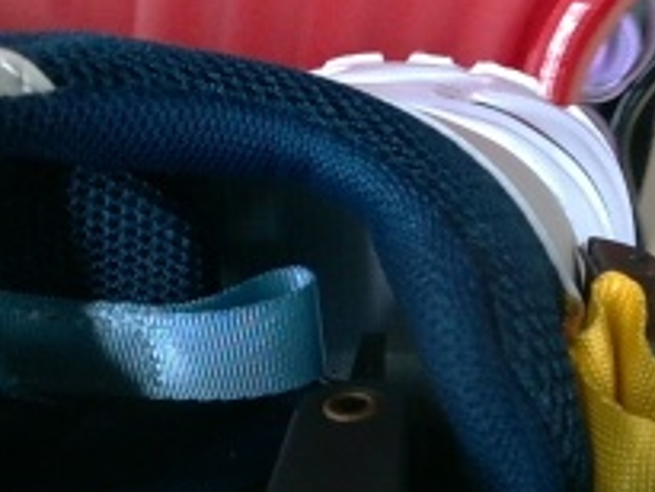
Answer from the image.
**How far off is the padded heel collar at x=487, y=349 from whoever took this picture, in centimetres?**
7

**Pixel x=484, y=375 is how far from the camera, in centimetres?**
7

**Between pixel x=174, y=7 and pixel x=506, y=397, which is further from where the shot was taken?**
pixel x=174, y=7

**Estimate the true distance between pixel x=279, y=30 and the padded heel collar at x=487, y=349. I need it in centimetres.**
13

**Can you tell me whether pixel x=365, y=180 or pixel x=279, y=30 is closer to the camera?**
pixel x=365, y=180

**please estimate depth for pixel x=516, y=327
I need it in centimetres.**
7

**how far pixel x=365, y=180 from pixel x=484, y=375
I need it in centimetres.**
3

**i need the depth for pixel x=289, y=116
I need it in centimetres.**
8

